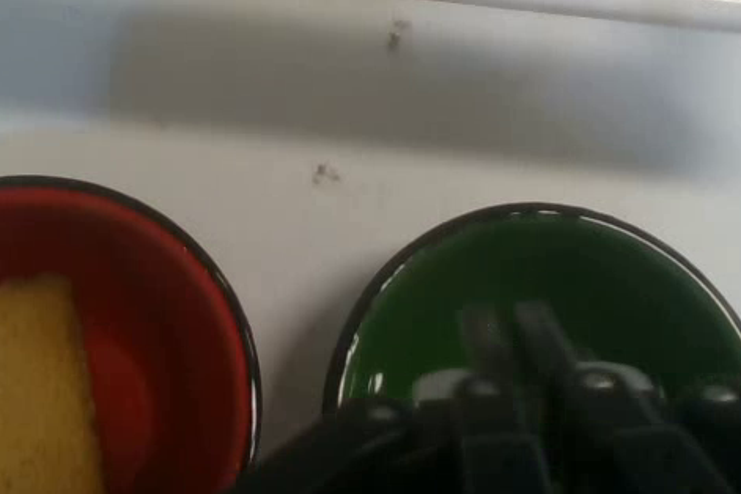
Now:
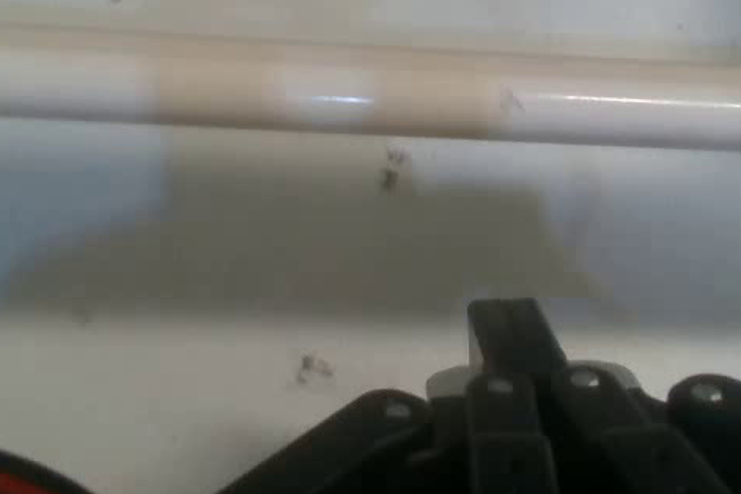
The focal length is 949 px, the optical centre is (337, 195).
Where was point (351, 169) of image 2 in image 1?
[365, 32]
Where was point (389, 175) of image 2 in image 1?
[393, 38]
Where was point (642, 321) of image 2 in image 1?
[575, 160]
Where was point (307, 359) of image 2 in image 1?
[321, 167]
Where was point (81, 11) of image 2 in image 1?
out of view
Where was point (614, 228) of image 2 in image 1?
[563, 91]
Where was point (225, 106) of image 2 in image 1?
out of view
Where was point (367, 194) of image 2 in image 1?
[376, 52]
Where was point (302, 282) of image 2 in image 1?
[322, 113]
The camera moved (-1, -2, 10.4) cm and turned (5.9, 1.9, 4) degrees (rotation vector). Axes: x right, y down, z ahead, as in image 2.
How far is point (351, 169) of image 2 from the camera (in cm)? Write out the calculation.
Same point in image 1: (365, 32)
Lens distortion: small
Corrected for the turn = (365, 32) rotated by (-5.9, -1.9, -4) degrees = (325, 131)
Disparity in y = 131 - 169 = -38 px
Pixels from centre = 131 - 195 = -64 px
Depth = (focal length * move down - pixels from centre * move ahead) / disparity = (949 * (-2) - (-64) * 10.4) / (-38) = (-1898 - (-665.6)) / (-38) = -1232.4 / (-38) = 32.4 cm
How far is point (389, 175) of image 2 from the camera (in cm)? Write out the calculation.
Same point in image 1: (393, 38)
Lens distortion: small
Corrected for the turn = (393, 38) rotated by (-5.9, -1.9, -4) degrees = (353, 135)
Disparity in y = 135 - 175 = -40 px
Pixels from centre = 135 - 195 = -60 px
Depth = (focal length * move down - pixels from centre * move ahead) / disparity = (949 * (-2) - (-60) * 10.4) / (-40) = (-1898 - (-624)) / (-40) = -1274 / (-40) = 31.9 cm
